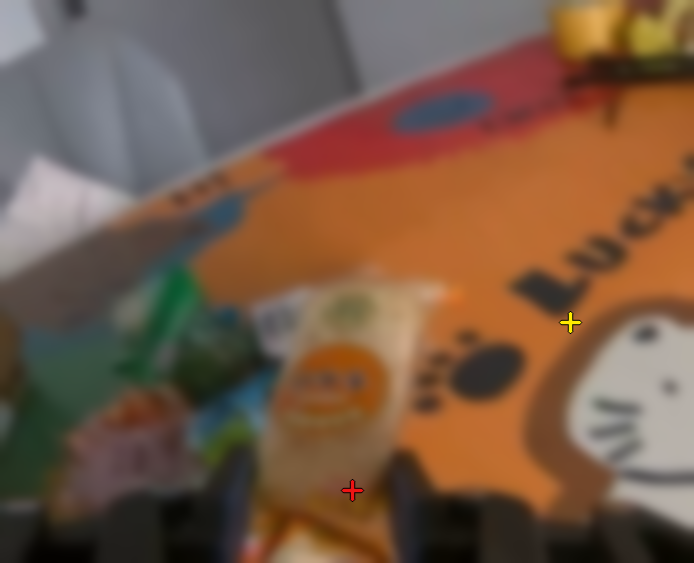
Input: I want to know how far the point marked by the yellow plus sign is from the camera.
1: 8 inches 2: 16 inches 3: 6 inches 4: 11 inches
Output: 4: 11 inches
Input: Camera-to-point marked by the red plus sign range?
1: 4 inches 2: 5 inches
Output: 2: 5 inches
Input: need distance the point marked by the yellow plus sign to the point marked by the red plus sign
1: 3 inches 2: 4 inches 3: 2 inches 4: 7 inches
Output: 4: 7 inches
